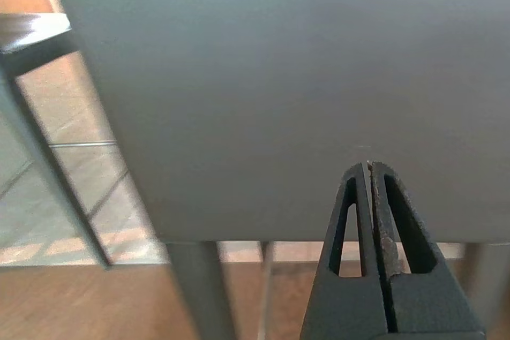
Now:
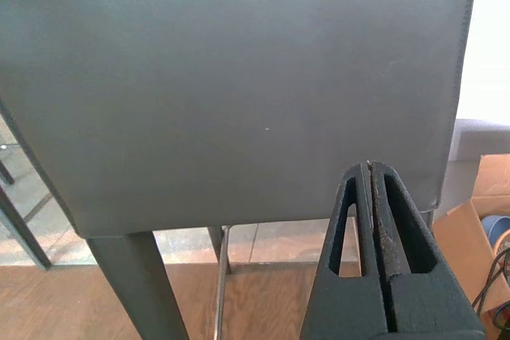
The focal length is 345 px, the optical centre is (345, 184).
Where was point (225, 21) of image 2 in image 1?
[468, 24]
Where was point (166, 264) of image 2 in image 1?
[224, 263]
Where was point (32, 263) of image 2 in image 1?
[93, 262]
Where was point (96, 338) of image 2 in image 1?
[169, 337]
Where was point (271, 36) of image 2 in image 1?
[504, 39]
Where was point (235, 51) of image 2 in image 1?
[467, 53]
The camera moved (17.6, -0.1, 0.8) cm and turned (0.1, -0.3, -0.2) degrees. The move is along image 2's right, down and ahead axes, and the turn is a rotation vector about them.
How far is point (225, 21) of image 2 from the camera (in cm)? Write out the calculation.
Same point in image 1: (468, 24)
Lens distortion: small
Without the rotation = (468, 24) rotated by (-0.1, 0.3, 0.2) degrees = (470, 25)
Disparity in x = 470 − 225 = 245 px
Pixels from centre = 470 − 345 = 125 px
Depth = (focal length × move right − pixels from centre × move ahead) ÷ disparity = (345 × 17.6 − 125 × 0.8) ÷ 245 = (6072 − 100) ÷ 245 = 5972 ÷ 245 = 24.4 cm
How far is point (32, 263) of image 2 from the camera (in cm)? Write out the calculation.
Same point in image 1: (93, 262)
Lens distortion: too large to triangulate
Estimated depth ≈ 97.7 cm
